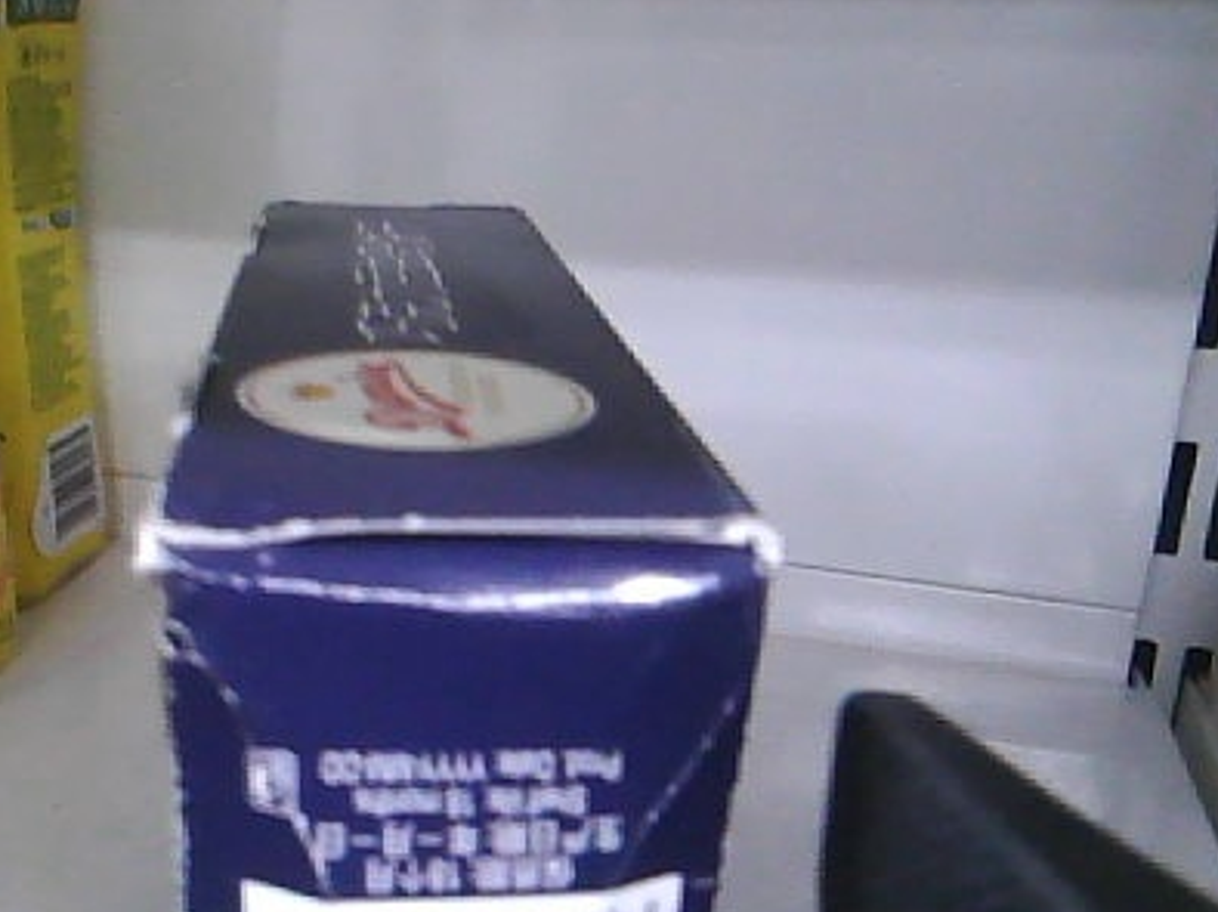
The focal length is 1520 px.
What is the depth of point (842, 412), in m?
0.365
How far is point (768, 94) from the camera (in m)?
0.348
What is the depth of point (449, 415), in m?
0.127
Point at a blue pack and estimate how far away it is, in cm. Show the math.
Position in the image: (459, 567)
Endpoints: (168, 714), (743, 714)
Size in the image = 743 - 168 = 575 px
True size ~ 3.9 cm
Distance from the camera = focal length * true size / size in the image = 1520 * 3.9 / 575 = 10.3 cm
